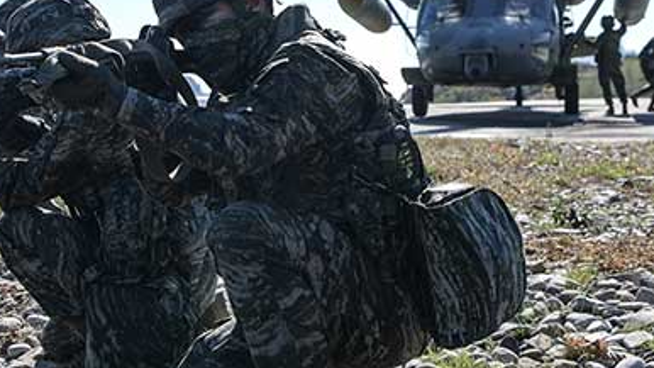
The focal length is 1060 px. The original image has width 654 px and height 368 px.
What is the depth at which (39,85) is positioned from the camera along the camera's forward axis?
290 cm

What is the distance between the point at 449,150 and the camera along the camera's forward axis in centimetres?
1205

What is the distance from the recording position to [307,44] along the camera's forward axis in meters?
2.98

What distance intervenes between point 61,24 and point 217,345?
4.53 feet

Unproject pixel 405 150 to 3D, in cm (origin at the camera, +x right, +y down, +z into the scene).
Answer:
(24, -10, 321)

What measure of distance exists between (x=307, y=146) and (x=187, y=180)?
1.93ft

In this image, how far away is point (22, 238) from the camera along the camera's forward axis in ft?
13.1

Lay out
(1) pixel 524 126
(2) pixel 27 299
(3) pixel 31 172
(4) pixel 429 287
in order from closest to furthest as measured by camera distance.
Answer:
(4) pixel 429 287
(3) pixel 31 172
(2) pixel 27 299
(1) pixel 524 126

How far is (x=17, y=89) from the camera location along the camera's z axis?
3.94m

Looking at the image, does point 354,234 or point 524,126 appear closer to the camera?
point 354,234

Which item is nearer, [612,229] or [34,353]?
[34,353]

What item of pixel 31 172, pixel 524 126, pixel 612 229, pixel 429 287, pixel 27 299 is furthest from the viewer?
pixel 524 126

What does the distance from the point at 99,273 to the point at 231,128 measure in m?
1.38

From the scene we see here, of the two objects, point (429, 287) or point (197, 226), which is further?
point (197, 226)

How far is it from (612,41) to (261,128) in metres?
17.0

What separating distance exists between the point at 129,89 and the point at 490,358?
6.07 ft

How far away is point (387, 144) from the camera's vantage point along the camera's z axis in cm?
318

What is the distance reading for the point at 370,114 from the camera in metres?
3.18

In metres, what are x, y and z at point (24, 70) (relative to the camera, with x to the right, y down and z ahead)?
(-1.11, -0.42, 3.85)

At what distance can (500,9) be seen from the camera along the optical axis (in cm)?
1708

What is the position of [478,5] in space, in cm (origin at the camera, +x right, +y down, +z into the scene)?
(244, -287, 1712)

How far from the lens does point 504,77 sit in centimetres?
1703

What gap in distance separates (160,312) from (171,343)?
0.12 meters
